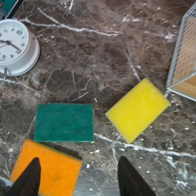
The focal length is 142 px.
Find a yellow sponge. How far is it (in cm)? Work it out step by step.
Pixel: (137, 110)
Edge pixels: (117, 129), (159, 90)
Span in the image = √((159 - 117)² + (129 - 90)²) = 57 px
Real span ≈ 11.7 cm
Distance from the camera = focal length × real span / span in the image = 142 × 11.7 / 57 = 29.1 cm
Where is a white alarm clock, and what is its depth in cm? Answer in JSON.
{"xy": [11, 47], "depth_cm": 30.5}
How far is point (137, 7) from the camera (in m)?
0.381
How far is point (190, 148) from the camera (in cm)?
27.7
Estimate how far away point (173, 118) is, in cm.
29.5
